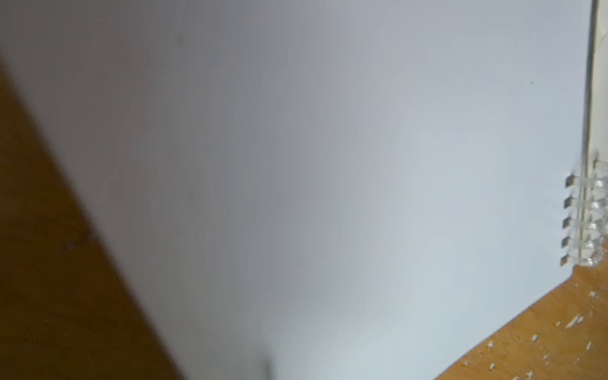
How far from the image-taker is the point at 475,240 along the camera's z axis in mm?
151

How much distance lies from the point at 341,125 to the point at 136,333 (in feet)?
0.213

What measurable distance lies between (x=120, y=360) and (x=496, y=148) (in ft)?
0.410

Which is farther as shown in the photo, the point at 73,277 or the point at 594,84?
the point at 594,84

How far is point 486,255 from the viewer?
162 millimetres

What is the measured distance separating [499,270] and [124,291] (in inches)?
5.92

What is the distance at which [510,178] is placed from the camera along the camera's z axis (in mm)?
149

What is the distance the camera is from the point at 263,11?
0.076m

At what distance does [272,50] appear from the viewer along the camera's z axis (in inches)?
3.14

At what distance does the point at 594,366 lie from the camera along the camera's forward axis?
301 millimetres

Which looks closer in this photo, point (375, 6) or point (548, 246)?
point (375, 6)

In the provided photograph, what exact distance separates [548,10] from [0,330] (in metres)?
0.162

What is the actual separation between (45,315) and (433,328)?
0.134m

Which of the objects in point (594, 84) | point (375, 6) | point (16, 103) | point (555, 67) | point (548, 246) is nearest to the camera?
point (16, 103)

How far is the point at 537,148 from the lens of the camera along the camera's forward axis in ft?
0.504

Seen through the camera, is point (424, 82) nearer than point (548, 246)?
Yes

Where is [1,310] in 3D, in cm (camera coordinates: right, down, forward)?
(-5.7, 2.1, 6.7)

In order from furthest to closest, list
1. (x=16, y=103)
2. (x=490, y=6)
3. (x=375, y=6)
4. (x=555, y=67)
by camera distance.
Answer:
(x=555, y=67), (x=490, y=6), (x=375, y=6), (x=16, y=103)

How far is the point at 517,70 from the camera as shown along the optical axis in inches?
5.10

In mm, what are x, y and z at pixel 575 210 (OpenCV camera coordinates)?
(119, 9, 194)

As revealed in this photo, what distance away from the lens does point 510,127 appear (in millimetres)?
138

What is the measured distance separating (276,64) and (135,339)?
0.065 meters

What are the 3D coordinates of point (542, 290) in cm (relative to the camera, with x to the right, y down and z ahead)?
(11.4, 4.6, 20.9)
